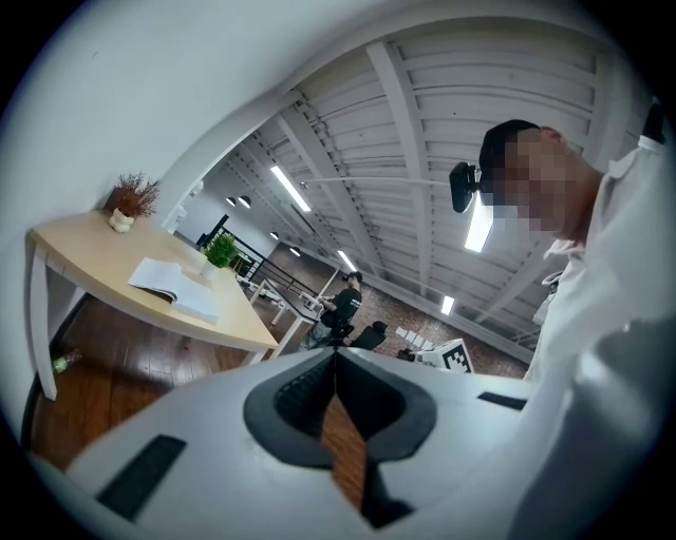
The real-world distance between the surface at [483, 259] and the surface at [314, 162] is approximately 3.22 meters.
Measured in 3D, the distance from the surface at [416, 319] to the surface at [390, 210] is 3.27 meters.
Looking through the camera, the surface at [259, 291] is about 2.47 meters away.
